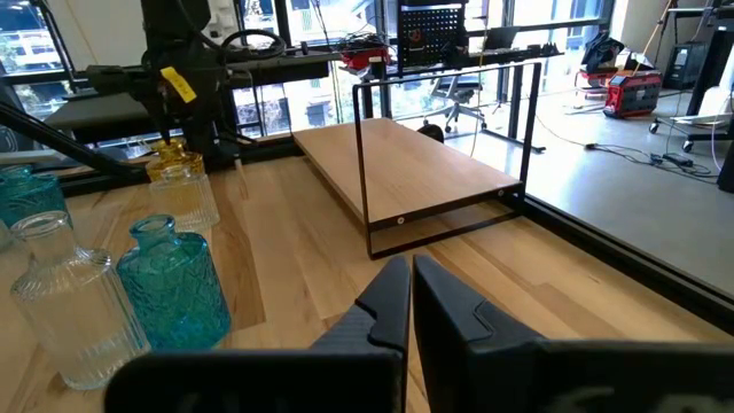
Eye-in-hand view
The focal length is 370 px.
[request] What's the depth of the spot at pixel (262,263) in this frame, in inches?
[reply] 16.0 in from the camera.
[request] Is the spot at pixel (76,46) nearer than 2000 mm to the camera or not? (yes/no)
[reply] no
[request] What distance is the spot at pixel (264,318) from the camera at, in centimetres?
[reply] The spot at pixel (264,318) sits about 32.8 cm away.
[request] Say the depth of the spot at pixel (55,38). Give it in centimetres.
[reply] 237.4 cm, roughly.
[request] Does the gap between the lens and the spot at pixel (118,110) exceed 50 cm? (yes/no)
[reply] yes
